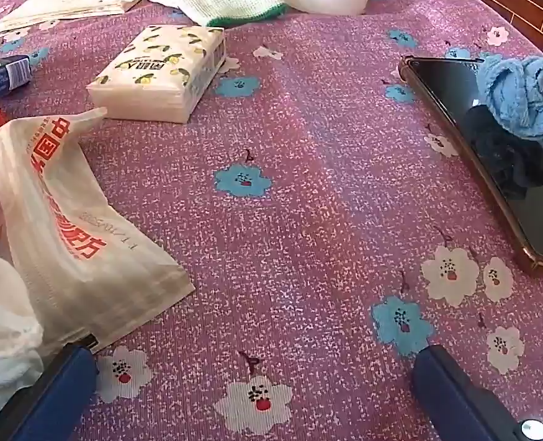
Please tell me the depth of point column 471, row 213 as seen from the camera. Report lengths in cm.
Roughly 15.1 cm
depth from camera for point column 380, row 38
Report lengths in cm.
Roughly 24.9 cm
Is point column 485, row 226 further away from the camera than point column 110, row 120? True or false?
False
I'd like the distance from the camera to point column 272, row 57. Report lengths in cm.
Roughly 22.4 cm
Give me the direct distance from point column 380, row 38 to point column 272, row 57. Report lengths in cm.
Roughly 8.9 cm
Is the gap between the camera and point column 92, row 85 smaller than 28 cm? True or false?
True
